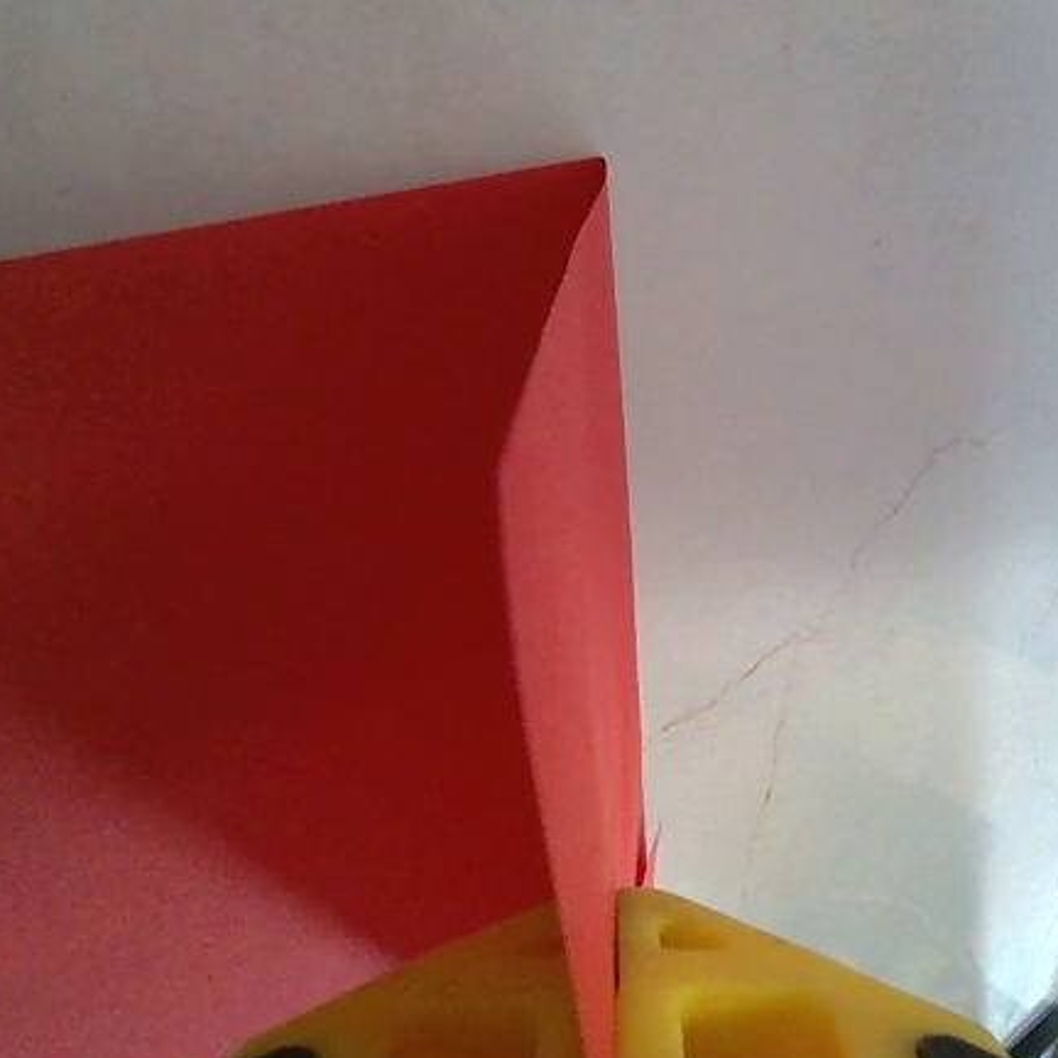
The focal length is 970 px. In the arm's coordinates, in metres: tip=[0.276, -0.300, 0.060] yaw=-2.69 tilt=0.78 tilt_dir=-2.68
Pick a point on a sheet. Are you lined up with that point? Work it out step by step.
Sheet: at (187, 532)
Going straight down, the gripper lands at: (397, 774)
Error right in the image ≈ -0.018 m
Error up in the image ≈ 0.038 m
Image right, in the arm's axes = (cos(yaw), sin(yaw)) = (cos(-2.69), sin(-2.69)) = (-0.900, -0.436)
Image up, in the arm's axes = (-sin(yaw), cos(yaw)) = (0.436, -0.900)
Move = error right * image right + error up * image up = -0.018 * (-0.900, -0.436) + 0.038 * (0.436, -0.900) = (0.033, -0.026) m
Goal = tip + move = (0.276, -0.300) + (0.033, -0.026) = (0.309, -0.326) m
Length of the move = sqrt(0.033^2 + (-0.026)^2) = 0.042 m
Lined up (within 0.02 m)? 0.042 >= 0.02, so no
